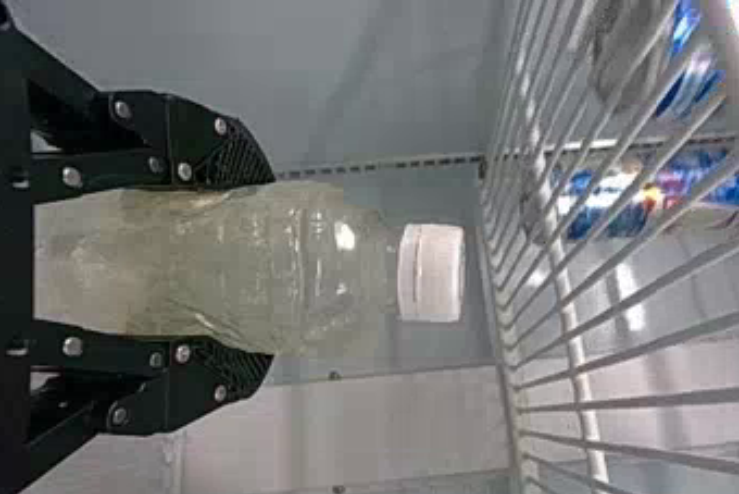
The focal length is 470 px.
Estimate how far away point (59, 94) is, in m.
0.099
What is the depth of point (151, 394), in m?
0.119
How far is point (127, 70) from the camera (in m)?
0.303
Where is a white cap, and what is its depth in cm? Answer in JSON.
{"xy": [431, 270], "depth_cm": 13.8}
